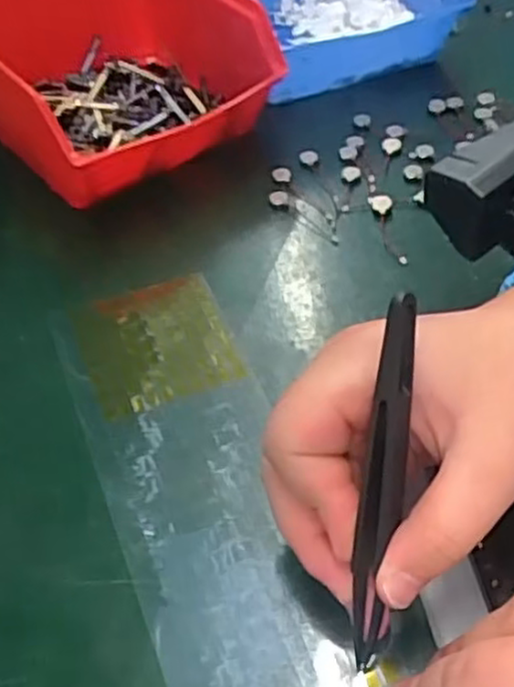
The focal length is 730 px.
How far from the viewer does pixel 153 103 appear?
437 mm

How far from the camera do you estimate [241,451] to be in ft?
0.922

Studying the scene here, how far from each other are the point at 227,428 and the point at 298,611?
8.3 centimetres

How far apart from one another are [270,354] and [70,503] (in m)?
0.101

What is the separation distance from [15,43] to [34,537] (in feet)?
0.934

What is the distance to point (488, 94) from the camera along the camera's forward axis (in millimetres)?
435

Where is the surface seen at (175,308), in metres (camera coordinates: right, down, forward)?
(-0.034, -0.012, 0.342)

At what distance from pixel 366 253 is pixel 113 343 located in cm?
12.2

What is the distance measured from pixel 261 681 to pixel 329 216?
0.234 meters

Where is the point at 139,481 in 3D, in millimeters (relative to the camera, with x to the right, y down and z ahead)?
(-42, 53, 275)

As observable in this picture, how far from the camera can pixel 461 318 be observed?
0.216 m

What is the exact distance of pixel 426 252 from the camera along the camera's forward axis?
0.350 m

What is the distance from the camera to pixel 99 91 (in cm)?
43.9

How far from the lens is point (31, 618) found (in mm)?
244

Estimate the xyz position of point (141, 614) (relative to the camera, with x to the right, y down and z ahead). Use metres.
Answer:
(-0.038, 0.091, 0.239)

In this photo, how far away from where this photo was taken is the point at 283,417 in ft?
0.680

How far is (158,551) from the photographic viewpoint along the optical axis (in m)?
0.254
